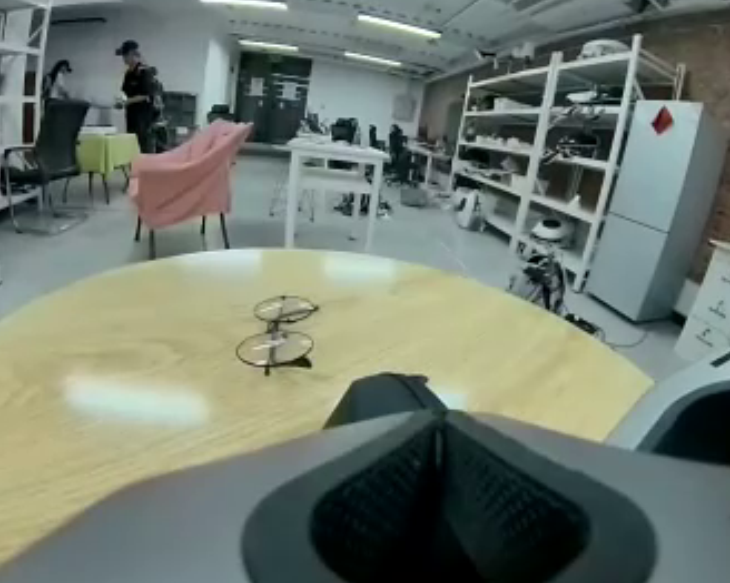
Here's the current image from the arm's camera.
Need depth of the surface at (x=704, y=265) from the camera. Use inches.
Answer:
about 64.1 inches
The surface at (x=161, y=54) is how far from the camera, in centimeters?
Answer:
about 451.8 centimeters
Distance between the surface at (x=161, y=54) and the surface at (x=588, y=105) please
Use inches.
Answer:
about 248.1 inches
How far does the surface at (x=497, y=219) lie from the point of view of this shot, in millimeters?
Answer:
about 3596 millimeters
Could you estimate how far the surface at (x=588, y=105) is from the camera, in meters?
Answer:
about 2.014 meters
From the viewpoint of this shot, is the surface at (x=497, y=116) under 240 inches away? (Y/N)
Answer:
Y
